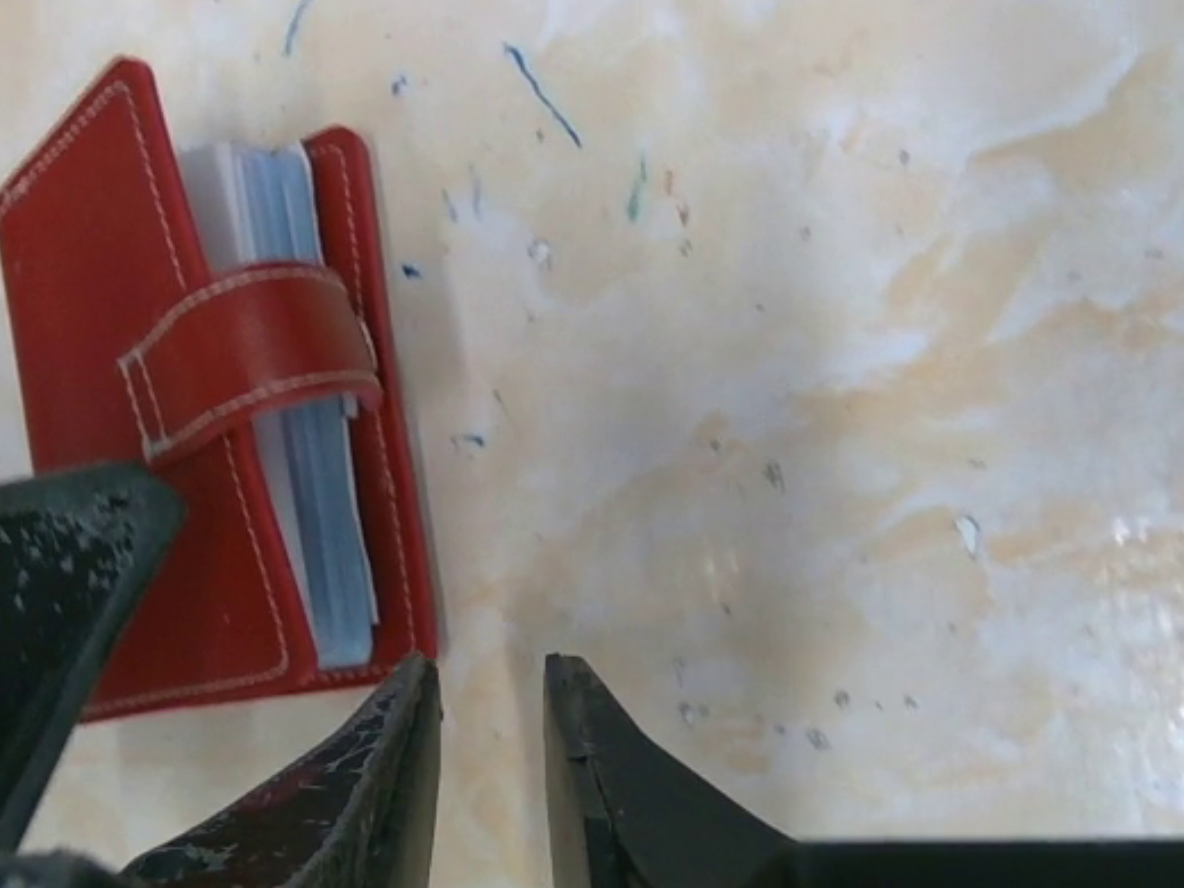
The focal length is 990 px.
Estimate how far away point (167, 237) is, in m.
0.158
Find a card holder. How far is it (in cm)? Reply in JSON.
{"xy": [169, 348], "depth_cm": 15.5}
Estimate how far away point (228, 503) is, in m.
0.155
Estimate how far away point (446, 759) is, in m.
0.181
